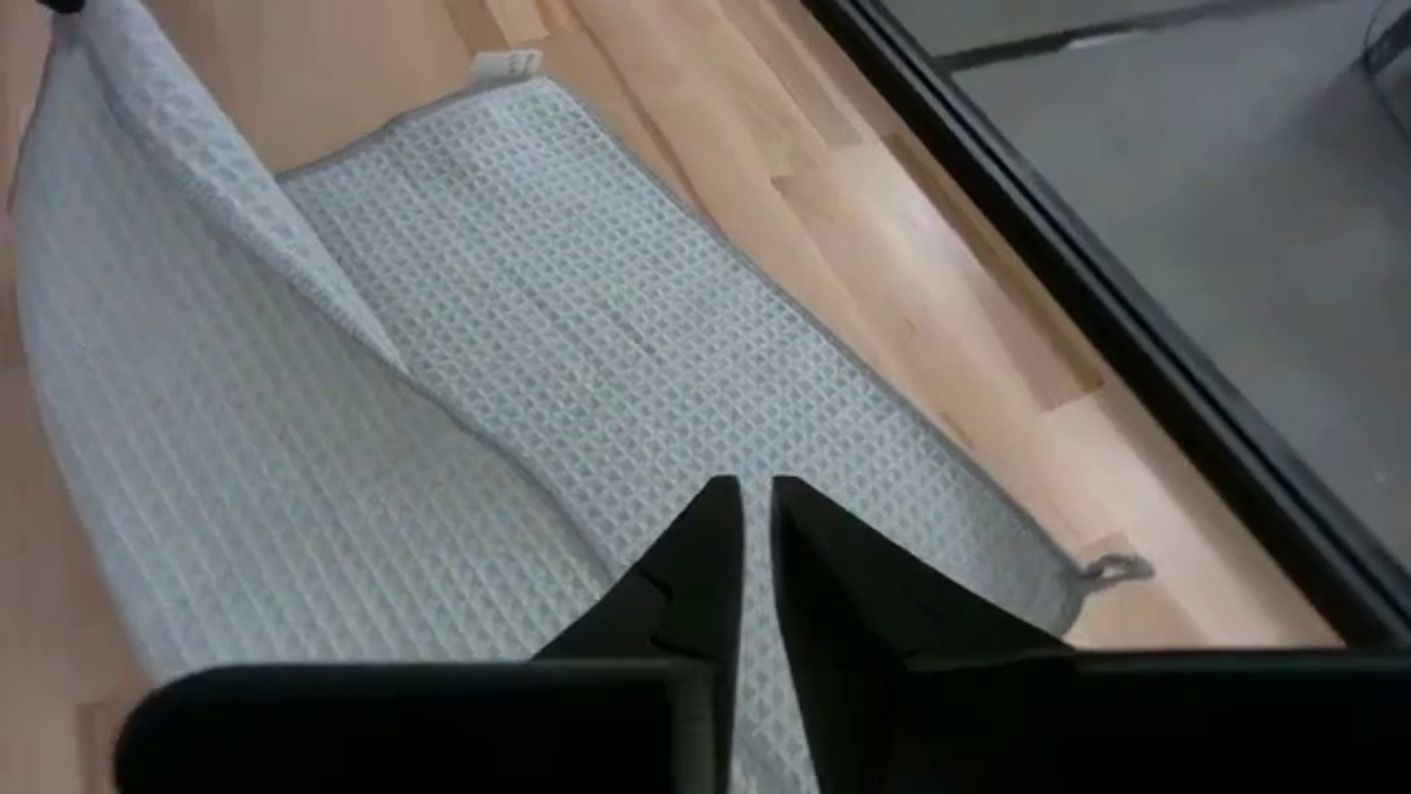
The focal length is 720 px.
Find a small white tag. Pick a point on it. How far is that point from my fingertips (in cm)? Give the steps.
Where the fingertips would meet: at (770, 516), depth ≈ 10.9 cm
Small white tag: at (512, 65), depth ≈ 37.4 cm
Ahead = object depth - fingertip depth = 37.4 - 10.9 = 26.5 cm
Right of the fingertips ≈ -10.9 cm
Down from the fingertips ≈ -19.0 cm
Distance = √(ahead² + right² + down²) = √(26.5² + (-10.9)² + (-19.0)²) = 34.4 cm
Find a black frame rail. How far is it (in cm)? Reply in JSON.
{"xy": [1354, 583], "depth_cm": 27.1}
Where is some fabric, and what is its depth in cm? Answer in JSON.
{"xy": [413, 362], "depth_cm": 28.0}
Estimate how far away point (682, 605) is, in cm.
6.7
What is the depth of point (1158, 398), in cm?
31.5
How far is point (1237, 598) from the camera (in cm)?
27.8
